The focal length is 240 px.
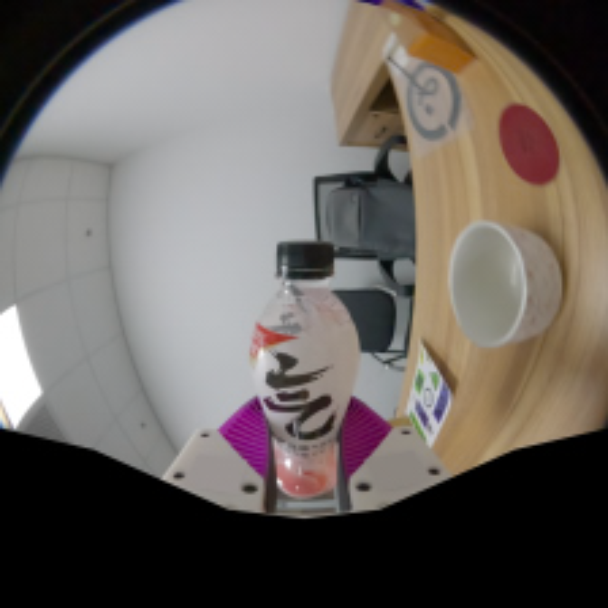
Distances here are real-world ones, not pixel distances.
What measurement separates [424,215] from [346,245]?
2.125 ft

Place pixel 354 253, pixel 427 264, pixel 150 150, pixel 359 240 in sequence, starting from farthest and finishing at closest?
pixel 150 150 → pixel 354 253 → pixel 359 240 → pixel 427 264

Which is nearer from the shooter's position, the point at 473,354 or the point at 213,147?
the point at 473,354

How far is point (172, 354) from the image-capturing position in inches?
67.17

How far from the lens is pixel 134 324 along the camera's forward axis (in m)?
1.647

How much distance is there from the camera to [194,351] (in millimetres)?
1693

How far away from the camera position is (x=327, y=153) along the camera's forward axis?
1.301 m

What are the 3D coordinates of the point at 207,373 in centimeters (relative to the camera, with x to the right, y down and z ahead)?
(-77.9, 56.3, 174.3)

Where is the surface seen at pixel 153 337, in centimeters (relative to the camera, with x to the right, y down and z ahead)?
(-125.9, 28.9, 167.3)

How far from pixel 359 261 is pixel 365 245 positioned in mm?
569

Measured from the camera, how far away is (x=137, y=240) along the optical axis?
57.41 inches

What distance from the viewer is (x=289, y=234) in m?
1.459

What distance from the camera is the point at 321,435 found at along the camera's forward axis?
0.109 metres

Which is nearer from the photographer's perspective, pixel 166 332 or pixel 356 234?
pixel 356 234

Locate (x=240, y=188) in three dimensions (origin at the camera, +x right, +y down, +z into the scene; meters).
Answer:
(-0.416, -0.742, 1.374)

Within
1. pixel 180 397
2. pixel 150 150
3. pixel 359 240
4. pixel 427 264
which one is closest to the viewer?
pixel 427 264

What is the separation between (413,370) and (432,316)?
0.144m

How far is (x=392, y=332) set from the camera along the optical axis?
1.281 metres

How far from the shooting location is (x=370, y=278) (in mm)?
1528

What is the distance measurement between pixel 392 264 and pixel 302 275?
102.6cm

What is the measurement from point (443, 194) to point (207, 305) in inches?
62.87

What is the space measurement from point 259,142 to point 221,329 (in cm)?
133.5

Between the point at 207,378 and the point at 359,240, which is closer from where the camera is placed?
the point at 359,240
